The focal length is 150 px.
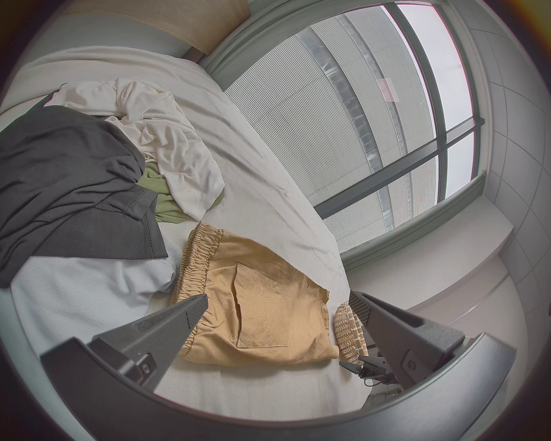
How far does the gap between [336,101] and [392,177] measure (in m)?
0.84

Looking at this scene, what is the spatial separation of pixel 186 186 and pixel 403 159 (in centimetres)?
174.7

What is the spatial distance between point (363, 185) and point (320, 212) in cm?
49.8

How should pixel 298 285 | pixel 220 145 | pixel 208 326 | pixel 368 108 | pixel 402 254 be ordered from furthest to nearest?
pixel 402 254
pixel 368 108
pixel 220 145
pixel 298 285
pixel 208 326

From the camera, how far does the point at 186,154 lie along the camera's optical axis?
219mm

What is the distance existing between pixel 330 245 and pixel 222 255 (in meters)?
1.08

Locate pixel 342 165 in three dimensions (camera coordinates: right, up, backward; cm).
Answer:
(59.7, 49.1, -121.0)

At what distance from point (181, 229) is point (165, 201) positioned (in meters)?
0.05

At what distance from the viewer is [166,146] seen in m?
0.19

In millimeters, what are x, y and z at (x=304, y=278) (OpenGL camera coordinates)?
(79, -154, -373)

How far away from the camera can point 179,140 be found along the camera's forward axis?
0.20 metres

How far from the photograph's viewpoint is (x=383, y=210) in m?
1.41

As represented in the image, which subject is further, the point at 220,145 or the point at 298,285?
the point at 220,145

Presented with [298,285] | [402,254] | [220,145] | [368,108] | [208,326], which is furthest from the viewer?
[402,254]

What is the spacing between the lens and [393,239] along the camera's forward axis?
1.49 m

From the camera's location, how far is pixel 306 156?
1.16m

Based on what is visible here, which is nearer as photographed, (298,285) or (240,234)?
(240,234)

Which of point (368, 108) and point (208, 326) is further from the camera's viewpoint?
point (368, 108)

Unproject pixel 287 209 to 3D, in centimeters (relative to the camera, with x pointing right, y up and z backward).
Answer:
(5.6, 4.7, -63.9)

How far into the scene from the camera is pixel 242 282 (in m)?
0.21

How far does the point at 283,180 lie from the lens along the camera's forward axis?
32.73 inches

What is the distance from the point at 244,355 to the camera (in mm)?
138

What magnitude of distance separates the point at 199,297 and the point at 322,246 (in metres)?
0.87
